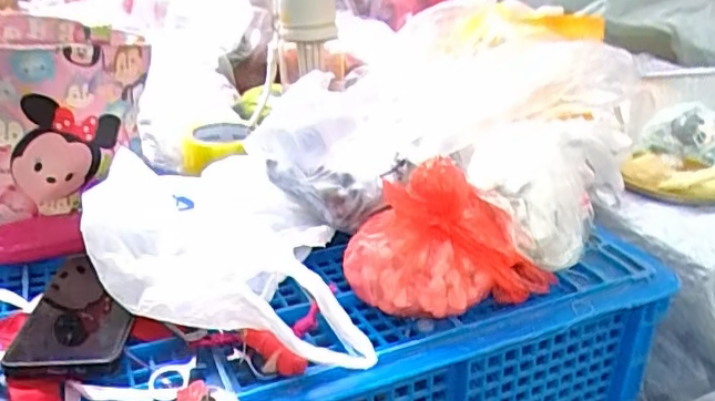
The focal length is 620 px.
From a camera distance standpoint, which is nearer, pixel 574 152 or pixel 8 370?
pixel 8 370

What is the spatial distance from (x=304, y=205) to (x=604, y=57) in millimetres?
306

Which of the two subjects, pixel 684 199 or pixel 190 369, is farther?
pixel 684 199

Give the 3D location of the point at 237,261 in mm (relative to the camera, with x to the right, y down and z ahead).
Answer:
(-92, 47, 480)

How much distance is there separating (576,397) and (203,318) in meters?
0.356

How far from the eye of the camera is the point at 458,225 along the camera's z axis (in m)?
0.521

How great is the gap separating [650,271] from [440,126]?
0.230 m

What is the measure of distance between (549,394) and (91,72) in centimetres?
53.0

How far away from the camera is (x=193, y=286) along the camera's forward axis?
473 millimetres

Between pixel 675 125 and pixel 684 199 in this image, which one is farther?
pixel 675 125

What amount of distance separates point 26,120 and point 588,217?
55.0 centimetres

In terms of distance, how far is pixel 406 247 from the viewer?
0.506 metres

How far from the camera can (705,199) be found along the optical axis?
0.690 meters

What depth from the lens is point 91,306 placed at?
0.647m

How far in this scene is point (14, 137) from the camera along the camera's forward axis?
0.598m

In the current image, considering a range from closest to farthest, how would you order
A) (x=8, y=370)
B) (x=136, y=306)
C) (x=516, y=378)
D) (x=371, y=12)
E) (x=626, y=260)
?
1. (x=8, y=370)
2. (x=136, y=306)
3. (x=516, y=378)
4. (x=626, y=260)
5. (x=371, y=12)

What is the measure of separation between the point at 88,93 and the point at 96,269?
203 mm

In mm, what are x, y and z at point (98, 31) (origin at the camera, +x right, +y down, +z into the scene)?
(-246, -160, 591)

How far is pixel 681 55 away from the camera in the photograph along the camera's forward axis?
1398 millimetres

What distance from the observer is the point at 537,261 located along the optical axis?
1.756 ft

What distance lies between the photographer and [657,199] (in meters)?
0.691

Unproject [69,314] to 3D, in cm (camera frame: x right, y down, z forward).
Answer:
(-30.3, 11.9, 65.6)

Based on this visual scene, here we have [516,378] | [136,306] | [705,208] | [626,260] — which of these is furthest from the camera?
[705,208]
